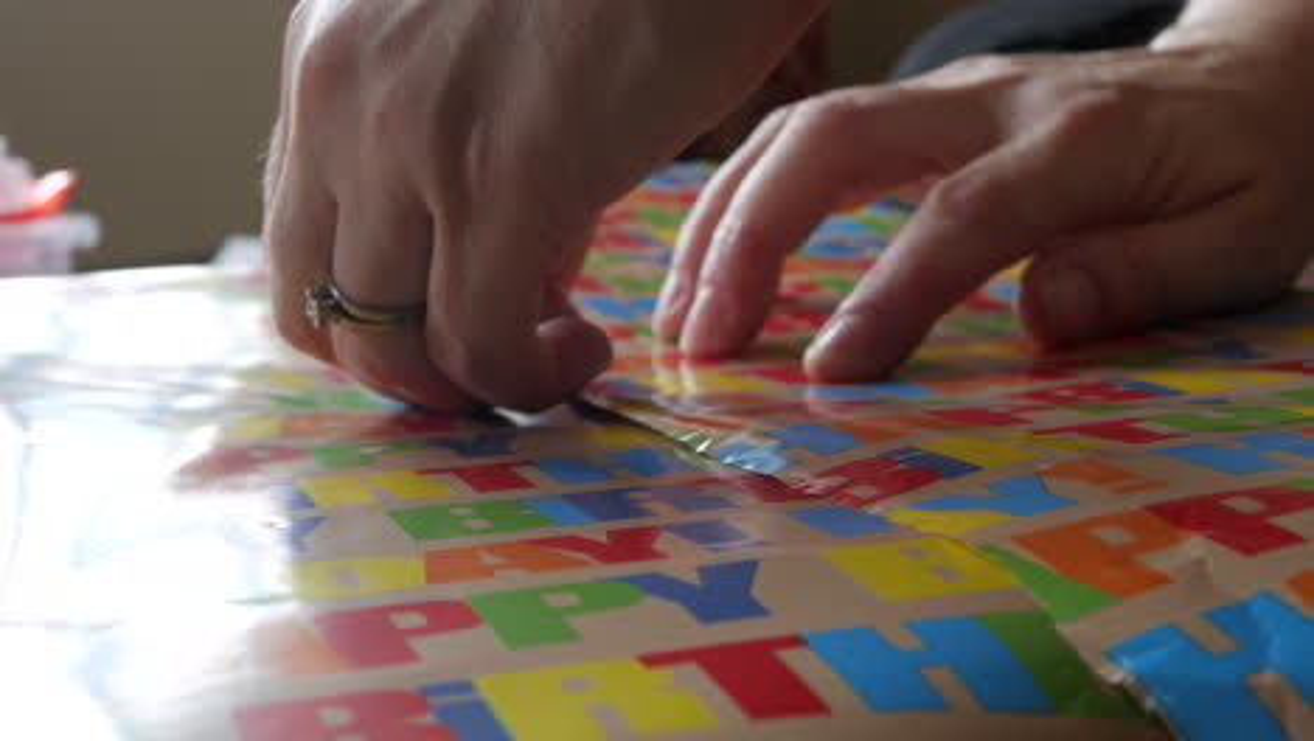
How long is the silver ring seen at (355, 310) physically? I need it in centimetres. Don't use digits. Two centimetres.
